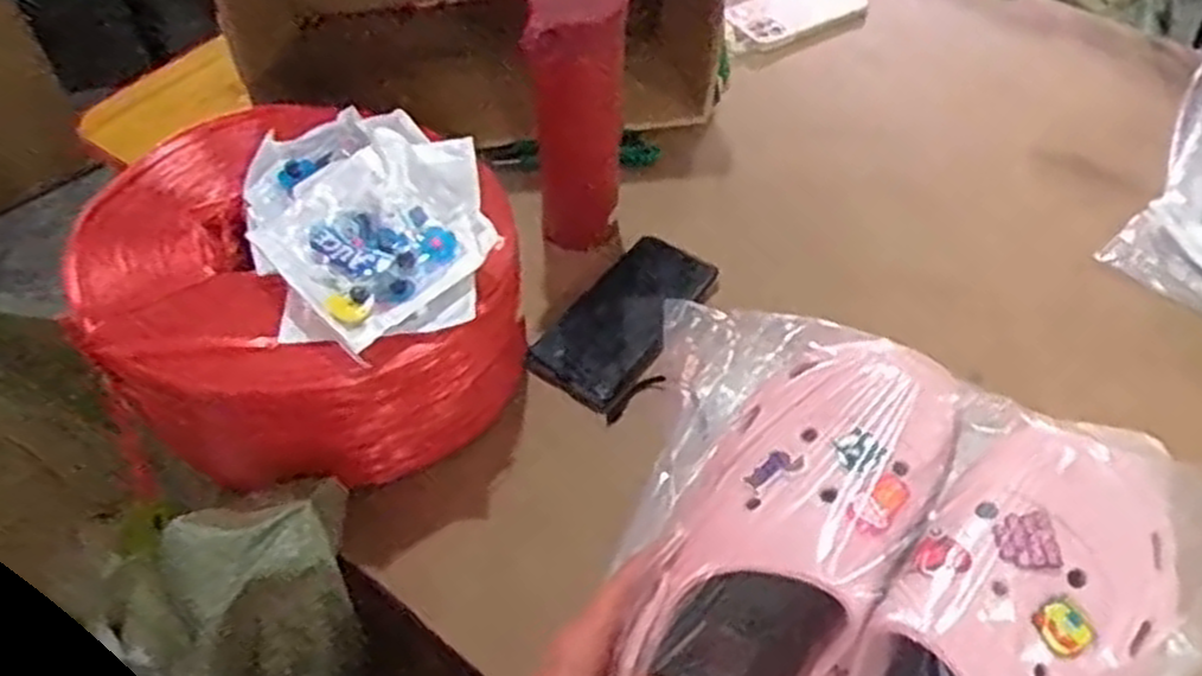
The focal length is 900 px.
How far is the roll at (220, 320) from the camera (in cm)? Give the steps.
Edges: (66, 296), (520, 296)
True size ≈ 30.3 cm
Apparent size = 520 − 66 = 454 px
Depth = focal length × true size ÷ apparent size = 900 × 30.3 ÷ 454 = 60.1 cm
